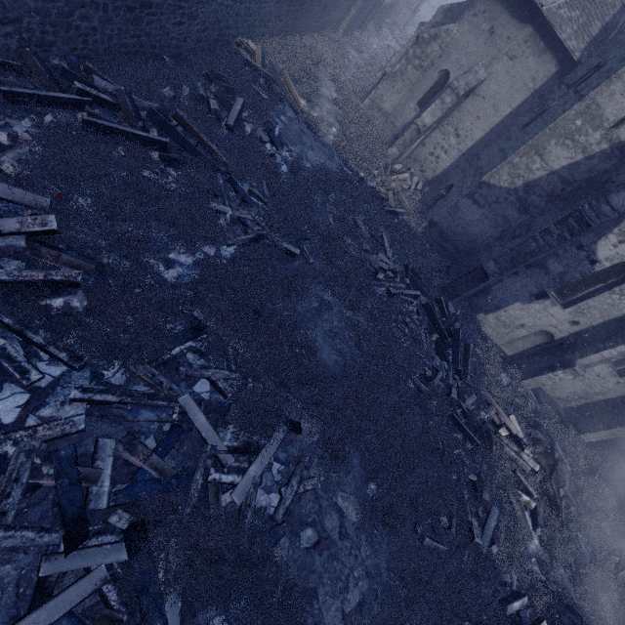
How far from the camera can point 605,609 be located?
861 cm

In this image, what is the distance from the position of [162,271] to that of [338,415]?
4530 millimetres

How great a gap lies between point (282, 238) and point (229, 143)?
3.16 metres

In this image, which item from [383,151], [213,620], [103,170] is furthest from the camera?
[383,151]

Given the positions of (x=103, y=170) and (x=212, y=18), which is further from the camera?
(x=212, y=18)

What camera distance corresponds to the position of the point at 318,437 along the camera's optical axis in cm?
616

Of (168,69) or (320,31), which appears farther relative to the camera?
(320,31)

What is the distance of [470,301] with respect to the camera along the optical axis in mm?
12781

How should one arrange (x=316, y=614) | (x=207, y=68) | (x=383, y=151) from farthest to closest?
1. (x=383, y=151)
2. (x=207, y=68)
3. (x=316, y=614)

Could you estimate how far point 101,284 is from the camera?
5055 mm

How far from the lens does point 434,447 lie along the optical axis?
8266 millimetres

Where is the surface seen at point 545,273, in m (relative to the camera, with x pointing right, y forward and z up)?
(8.27, 11.10, 1.37)

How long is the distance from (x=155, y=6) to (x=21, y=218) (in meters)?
6.60

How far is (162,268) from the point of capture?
18.6ft

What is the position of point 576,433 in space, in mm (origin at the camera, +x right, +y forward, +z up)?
(11293, 13359, -5156)

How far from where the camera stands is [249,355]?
5785 millimetres

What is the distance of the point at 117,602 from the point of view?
11.8ft

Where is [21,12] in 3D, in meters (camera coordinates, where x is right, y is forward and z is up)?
(-4.84, 5.21, 5.00)

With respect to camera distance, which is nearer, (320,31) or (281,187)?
(281,187)

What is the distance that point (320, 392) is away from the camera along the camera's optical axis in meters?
6.57

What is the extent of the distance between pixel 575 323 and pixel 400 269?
25.0 ft

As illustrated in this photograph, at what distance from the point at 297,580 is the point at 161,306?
4.93 m

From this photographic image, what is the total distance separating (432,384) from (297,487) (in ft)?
17.4
